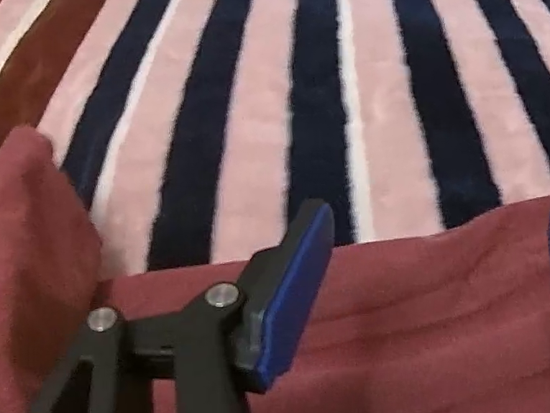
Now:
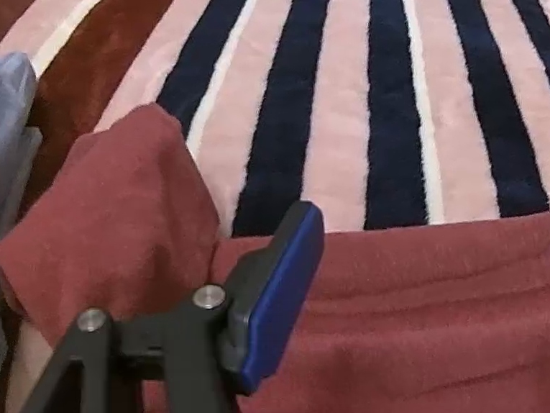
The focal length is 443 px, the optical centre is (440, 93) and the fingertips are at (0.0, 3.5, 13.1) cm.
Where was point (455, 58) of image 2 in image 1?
[389, 39]
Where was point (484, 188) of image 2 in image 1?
[421, 190]
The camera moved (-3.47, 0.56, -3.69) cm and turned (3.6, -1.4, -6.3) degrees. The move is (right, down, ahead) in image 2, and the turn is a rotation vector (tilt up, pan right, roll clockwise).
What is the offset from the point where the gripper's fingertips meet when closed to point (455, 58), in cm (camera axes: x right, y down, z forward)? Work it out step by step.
Match in image 1: (389, 39)
Lens distortion: small
Without the rotation = (389, 39) rotated by (-3.6, 1.4, 6.3) degrees = (405, 62)
Shift in x = 405 - 455 = -50 px
Pixels from centre = 405 - 440 = -35 px
Depth = (focal length × move right - pixels from centre × move ahead) / shift = (443 × (-3.47) - (-35) × (-3.69)) / (-50) = (-1537.21 - 129.15) / (-50) = -1666.36 / (-50) = 33.3 cm
Right of the camera = (x - centre x) × depth / focal length = (455 - 440) × 33.3 / 443 = 1.1 cm
Down from the camera = (y - centre y) × depth / focal length = (58 - 93) × 33.3 / 443 = -2.6 cm
From the fingertips = (right, down, depth) - fingertips = (1.1, -2.6, 33.3) - (0.0, 3.5, 13.1) = (1.1, -6.1, 20.2) cm
Between the fingers? no
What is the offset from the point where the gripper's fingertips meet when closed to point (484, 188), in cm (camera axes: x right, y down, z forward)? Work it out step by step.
Match in image 1: (421, 190)
Lens distortion: small
Without the rotation = (421, 190) rotated by (-3.6, 1.4, 6.3) degrees = (419, 217)
Shift in x = 419 - 484 = -65 px
Pixels from centre = 419 - 440 = -21 px
Depth = (focal length × move right - pixels from centre × move ahead) / shift = (443 × (-3.47) - (-21) × (-3.69)) / (-65) = (-1537.21 - 77.49) / (-65) = -1614.7 / (-65) = 24.8 cm
Right of the camera = (x - centre x) × depth / focal length = (484 - 440) × 24.8 / 443 = 2.5 cm
Down from the camera = (y - centre y) × depth / focal length = (188 - 93) × 24.8 / 443 = 5.3 cm
From the fingertips = (right, down, depth) - fingertips = (2.5, 5.3, 24.8) - (0.0, 3.5, 13.1) = (2.5, 1.8, 11.7) cm
Between the fingers? no
